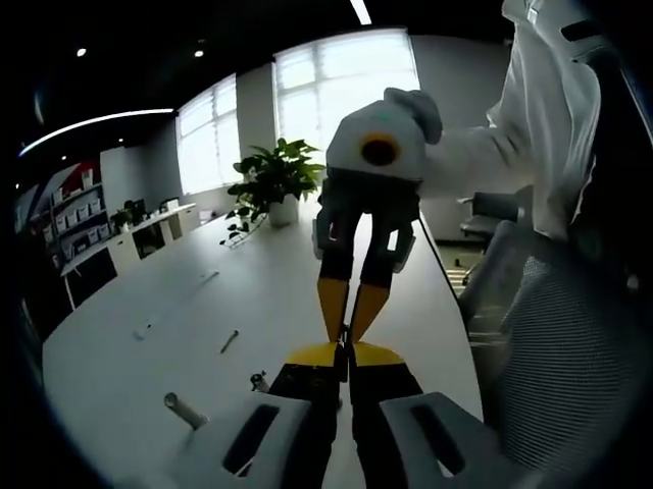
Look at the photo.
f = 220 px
Q1. Work out how far the surface at (286, 295) is from the camera's viewpoint. (Unit: inches)
A1. 16.0 inches

Q2. Which would the camera see as farther away: the surface at (480, 101) or the surface at (291, 193)?
A2. The surface at (480, 101)

Q3. Estimate the distance that separates the surface at (189, 115) and the surface at (154, 247). (Unit: inches)
A3. 96.8 inches

